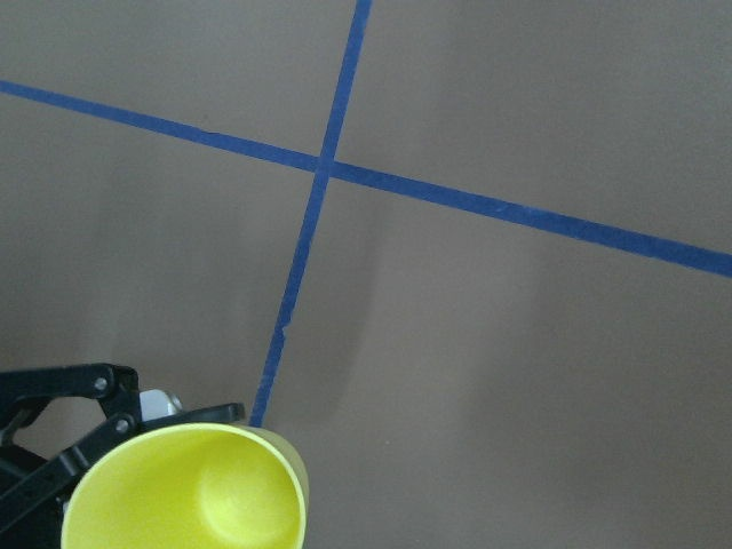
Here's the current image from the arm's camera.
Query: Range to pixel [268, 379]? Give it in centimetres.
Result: 33.1 centimetres
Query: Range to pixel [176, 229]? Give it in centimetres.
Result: 35.6 centimetres
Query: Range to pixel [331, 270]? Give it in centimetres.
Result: 31.5 centimetres
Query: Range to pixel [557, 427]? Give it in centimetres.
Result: 26.4 centimetres
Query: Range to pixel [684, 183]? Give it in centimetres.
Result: 24.3 centimetres
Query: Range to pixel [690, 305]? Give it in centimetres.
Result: 24.2 centimetres
